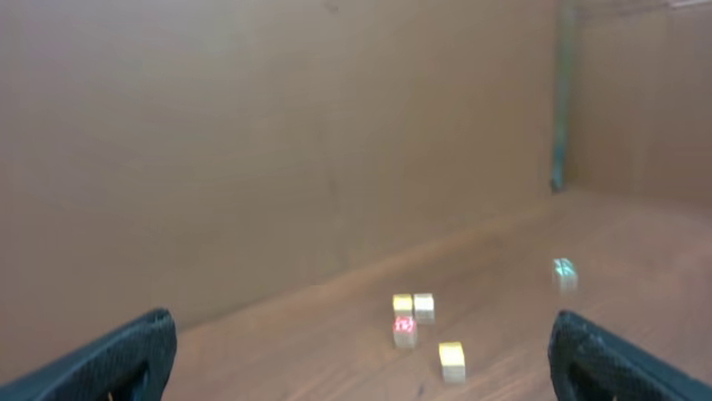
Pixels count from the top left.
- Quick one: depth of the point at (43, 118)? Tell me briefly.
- Depth: 51.6 cm.
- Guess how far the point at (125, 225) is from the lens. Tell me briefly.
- That's 59.0 cm.
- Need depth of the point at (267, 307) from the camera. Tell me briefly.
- The depth is 69.0 cm.
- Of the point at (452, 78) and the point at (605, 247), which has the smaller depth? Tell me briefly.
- The point at (605, 247) sits closer.
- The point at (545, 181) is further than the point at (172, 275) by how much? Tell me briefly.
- Close to 38.2 cm.
